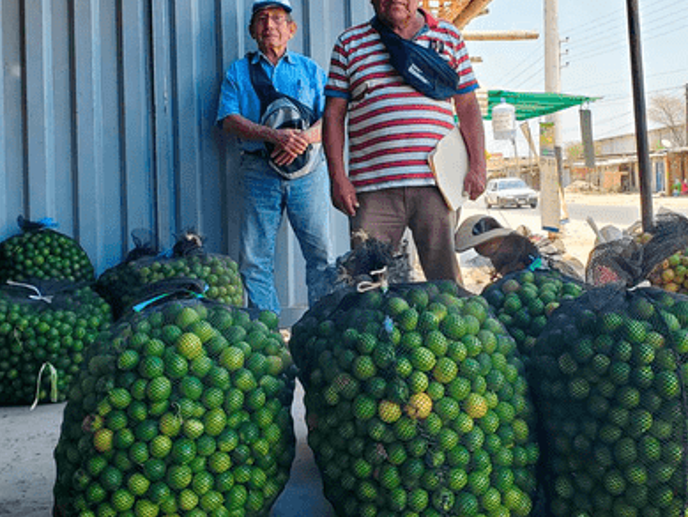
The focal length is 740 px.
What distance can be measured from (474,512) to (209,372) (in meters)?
0.72

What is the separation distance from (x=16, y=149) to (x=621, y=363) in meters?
3.83

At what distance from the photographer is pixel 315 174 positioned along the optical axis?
4270 mm

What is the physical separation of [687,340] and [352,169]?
190 cm

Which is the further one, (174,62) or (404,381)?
(174,62)

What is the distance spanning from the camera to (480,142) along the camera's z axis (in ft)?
10.8

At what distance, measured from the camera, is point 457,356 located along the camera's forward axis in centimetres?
177

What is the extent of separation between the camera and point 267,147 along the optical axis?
13.7ft

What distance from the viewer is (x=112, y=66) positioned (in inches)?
179

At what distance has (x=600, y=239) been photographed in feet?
16.1

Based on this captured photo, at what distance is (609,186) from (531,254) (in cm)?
5002

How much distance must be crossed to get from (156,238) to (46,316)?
131cm

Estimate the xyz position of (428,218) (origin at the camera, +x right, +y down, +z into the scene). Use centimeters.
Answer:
(37, -18, 323)

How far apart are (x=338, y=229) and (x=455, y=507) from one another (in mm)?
3148

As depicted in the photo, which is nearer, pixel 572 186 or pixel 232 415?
pixel 232 415

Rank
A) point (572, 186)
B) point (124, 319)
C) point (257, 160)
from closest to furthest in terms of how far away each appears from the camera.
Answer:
point (124, 319) < point (257, 160) < point (572, 186)

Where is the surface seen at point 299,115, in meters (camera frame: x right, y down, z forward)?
(-0.24, -0.79, 4.14)

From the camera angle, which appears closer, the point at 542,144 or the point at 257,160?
the point at 257,160

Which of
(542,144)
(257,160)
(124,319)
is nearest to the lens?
(124,319)

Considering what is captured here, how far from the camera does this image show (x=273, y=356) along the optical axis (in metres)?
2.00

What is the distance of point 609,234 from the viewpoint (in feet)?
16.2

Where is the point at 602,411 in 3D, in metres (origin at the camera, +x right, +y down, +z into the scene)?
(0.61, 0.36, 1.73)

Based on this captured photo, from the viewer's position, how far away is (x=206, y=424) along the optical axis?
1.82 meters
